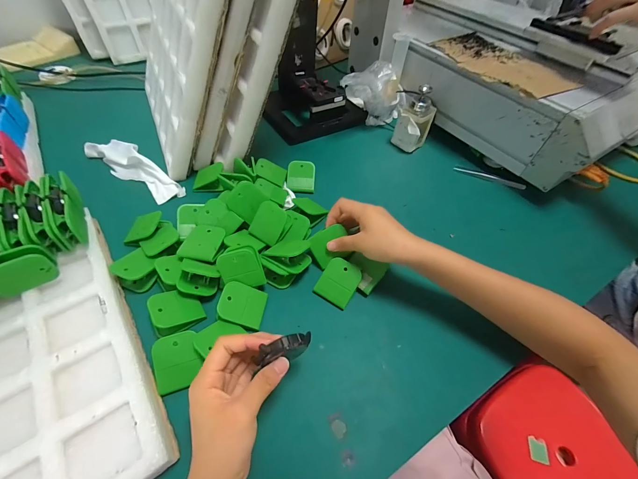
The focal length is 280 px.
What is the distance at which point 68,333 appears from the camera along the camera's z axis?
307 mm

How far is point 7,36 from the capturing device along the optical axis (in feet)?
2.516

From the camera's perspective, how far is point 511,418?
527 millimetres

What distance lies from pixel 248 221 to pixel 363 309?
0.204 m

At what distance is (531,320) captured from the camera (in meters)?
0.294

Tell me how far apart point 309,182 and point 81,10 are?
729 millimetres

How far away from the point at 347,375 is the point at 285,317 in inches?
3.95

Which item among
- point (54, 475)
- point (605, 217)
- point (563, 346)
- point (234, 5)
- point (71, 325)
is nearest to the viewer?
point (54, 475)

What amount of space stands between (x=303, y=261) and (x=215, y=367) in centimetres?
17.5

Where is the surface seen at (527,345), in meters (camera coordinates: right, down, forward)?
(0.228, 0.116, 0.309)

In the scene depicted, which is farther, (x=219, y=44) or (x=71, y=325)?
(x=219, y=44)

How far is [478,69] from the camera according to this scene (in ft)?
1.599

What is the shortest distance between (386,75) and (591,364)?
1.699 feet

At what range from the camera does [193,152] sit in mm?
461

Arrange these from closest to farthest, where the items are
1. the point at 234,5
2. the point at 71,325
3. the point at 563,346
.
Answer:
the point at 563,346
the point at 71,325
the point at 234,5

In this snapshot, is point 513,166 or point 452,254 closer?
point 452,254

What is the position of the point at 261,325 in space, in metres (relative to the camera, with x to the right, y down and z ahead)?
(-0.070, 0.104, 0.342)

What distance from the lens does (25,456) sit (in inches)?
9.24

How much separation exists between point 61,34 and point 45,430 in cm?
97.2

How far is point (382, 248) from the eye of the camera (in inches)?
12.68

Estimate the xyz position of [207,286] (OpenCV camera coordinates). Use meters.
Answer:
(-0.141, 0.059, 0.356)

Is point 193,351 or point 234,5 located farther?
point 234,5

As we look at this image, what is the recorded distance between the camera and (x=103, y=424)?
25.4cm
